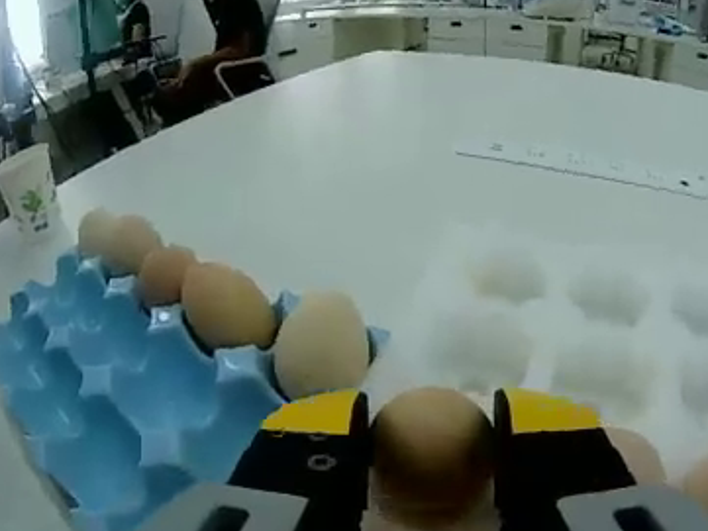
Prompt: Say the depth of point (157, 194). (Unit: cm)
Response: 40.5 cm.

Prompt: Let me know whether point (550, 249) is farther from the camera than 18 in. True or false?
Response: False.

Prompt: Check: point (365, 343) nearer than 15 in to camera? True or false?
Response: True.

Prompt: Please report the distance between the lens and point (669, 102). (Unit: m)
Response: 0.515 m.

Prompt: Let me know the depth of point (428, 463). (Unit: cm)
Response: 9.6 cm.

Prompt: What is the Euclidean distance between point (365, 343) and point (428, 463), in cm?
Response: 7.5 cm.

